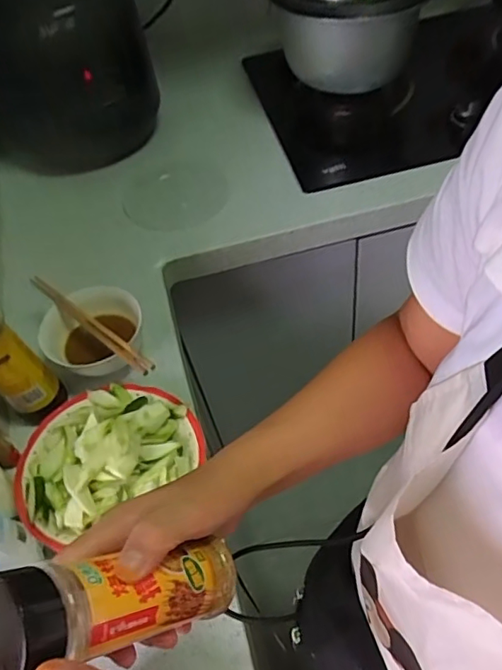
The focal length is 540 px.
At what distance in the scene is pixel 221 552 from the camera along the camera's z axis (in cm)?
32.1

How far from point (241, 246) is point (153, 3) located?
22.67 inches

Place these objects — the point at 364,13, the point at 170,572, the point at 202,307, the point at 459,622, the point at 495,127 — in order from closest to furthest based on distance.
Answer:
1. the point at 459,622
2. the point at 495,127
3. the point at 170,572
4. the point at 364,13
5. the point at 202,307

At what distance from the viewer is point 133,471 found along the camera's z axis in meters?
0.581

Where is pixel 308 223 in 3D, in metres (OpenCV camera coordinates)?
(0.094, -0.166, 0.883)

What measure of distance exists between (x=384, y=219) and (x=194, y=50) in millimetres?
659

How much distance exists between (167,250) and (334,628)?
0.650 metres

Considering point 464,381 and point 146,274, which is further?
point 146,274

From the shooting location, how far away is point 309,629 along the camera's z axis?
1.338 feet

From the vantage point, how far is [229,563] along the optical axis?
1.042 feet

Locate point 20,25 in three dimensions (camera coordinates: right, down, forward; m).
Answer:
(-0.371, -0.491, 1.045)

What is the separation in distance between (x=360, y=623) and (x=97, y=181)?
2.978ft

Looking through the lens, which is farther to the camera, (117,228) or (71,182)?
(71,182)

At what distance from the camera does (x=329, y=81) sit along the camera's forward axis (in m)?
0.983

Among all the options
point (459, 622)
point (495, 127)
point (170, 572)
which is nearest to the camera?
point (459, 622)

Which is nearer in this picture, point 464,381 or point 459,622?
point 459,622

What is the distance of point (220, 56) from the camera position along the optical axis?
1.300 meters

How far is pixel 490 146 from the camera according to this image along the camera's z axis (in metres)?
0.258

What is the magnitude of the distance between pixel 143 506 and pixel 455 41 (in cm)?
130.9

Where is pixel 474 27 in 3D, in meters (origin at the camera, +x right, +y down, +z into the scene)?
(0.490, -0.645, 1.259)

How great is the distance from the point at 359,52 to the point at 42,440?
73.8cm

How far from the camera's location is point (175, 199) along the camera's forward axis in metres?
0.959

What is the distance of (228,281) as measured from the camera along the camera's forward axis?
1.001m
